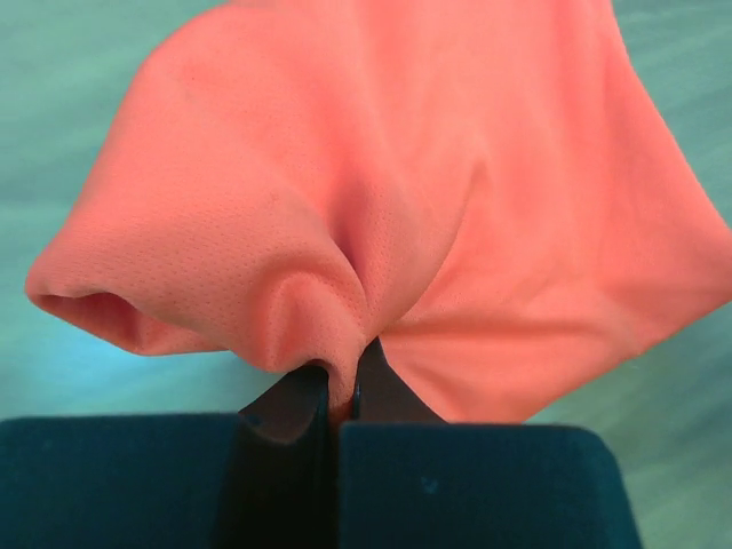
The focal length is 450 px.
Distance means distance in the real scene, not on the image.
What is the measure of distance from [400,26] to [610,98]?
4.06 inches

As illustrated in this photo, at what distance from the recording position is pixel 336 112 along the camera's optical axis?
0.477ft

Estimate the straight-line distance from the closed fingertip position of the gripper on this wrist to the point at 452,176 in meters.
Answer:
0.073

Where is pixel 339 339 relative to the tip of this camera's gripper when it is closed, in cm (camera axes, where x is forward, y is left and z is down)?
(-4.4, 0.1, -0.5)

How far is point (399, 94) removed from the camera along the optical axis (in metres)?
0.173

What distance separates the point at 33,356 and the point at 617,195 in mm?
252

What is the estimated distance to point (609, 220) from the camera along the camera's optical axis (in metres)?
0.202

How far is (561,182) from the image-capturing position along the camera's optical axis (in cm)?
19.7

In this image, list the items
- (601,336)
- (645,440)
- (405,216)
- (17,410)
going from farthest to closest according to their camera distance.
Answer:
1. (645,440)
2. (601,336)
3. (17,410)
4. (405,216)

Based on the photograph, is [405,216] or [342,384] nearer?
[342,384]

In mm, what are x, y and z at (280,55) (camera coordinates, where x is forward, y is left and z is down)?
(148, 29, -75)

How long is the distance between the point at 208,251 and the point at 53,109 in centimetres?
12.5

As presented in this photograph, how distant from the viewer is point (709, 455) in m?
0.232

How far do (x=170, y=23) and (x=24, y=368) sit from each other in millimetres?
147

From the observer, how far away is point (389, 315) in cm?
13.2

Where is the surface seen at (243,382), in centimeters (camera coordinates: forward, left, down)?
(18.3, 5.2, 4.2)

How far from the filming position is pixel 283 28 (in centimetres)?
15.3

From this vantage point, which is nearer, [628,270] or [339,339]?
[339,339]

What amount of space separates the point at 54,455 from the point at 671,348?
0.876 feet

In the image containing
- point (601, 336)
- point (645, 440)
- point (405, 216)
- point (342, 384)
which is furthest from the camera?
point (645, 440)

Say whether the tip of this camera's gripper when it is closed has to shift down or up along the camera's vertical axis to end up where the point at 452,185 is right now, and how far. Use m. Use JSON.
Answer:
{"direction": "up", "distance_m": 0.054}

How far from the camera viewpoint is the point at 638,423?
0.223m

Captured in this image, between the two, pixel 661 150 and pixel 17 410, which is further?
pixel 661 150

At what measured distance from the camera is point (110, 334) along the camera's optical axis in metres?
0.123

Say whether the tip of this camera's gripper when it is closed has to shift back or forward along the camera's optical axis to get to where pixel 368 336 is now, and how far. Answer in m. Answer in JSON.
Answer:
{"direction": "back", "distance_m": 0.026}

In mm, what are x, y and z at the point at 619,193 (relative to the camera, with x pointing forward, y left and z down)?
(203, -114, -39)
